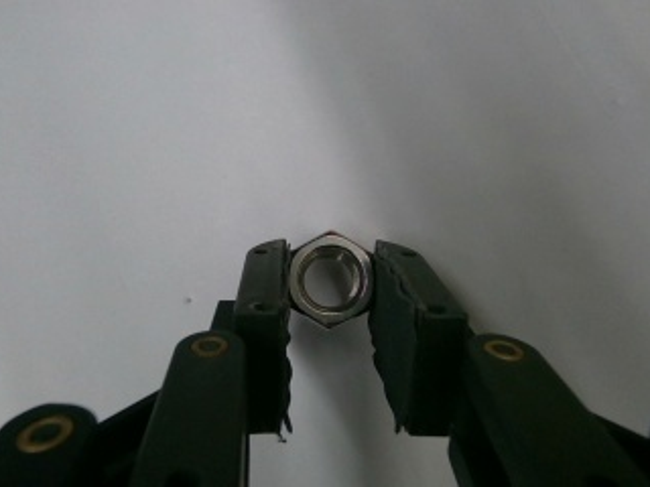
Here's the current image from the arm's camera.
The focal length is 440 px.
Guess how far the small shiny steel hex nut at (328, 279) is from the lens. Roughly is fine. roughly 10 centimeters
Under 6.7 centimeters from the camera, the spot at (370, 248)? no
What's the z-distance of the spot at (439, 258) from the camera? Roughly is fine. roughly 12 centimeters
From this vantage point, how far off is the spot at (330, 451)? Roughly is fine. roughly 11 centimeters
